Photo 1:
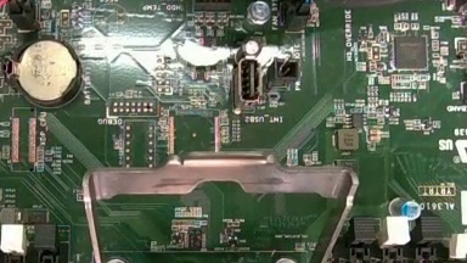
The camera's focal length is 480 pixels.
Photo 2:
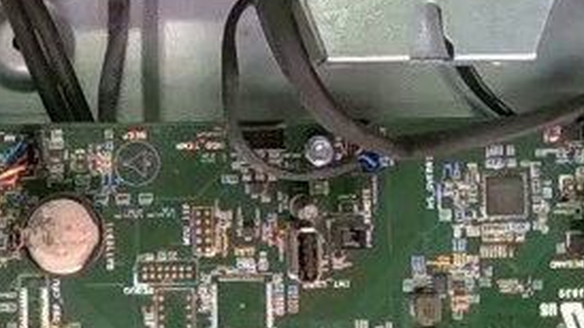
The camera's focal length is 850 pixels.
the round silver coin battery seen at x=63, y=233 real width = 22 mm
